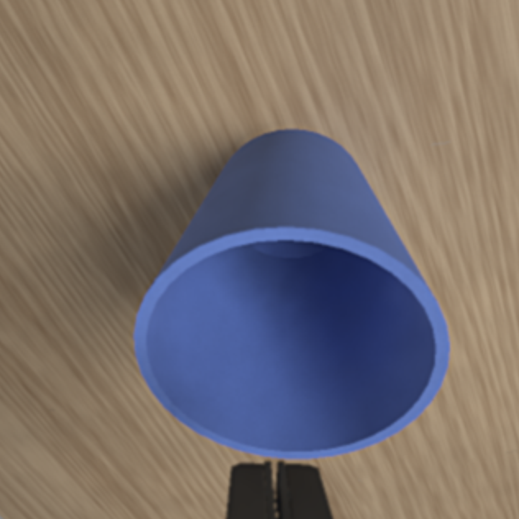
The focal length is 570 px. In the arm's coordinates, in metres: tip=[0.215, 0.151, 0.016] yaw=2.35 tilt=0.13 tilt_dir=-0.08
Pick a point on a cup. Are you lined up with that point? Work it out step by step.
Cup: pixel (291, 309)
Going straight down, the gripper lands at: (284, 195)
Error right in the image ≈ 0.005 m
Error up in the image ≈ -0.030 m
Image right, in the arm's axes = (cos(yaw), sin(yaw)) = (cos(2.35), sin(2.35)) = (-0.703, 0.711)
Image up, in the arm's axes = (-sin(yaw), cos(yaw)) = (-0.711, -0.703)
Move = error right × image right + error up × image up = 0.005 × (-0.703, 0.711) + (-0.030) × (-0.711, -0.703) = (0.018, 0.025) m
Target = tip + move = (0.215, 0.151) + (0.018, 0.025) = (0.233, 0.176) m
Distance to move = √(0.018² + 0.025²) = 0.031 m
Lined up (within 0.02 m)? 0.031 ≥ 0.02, so no
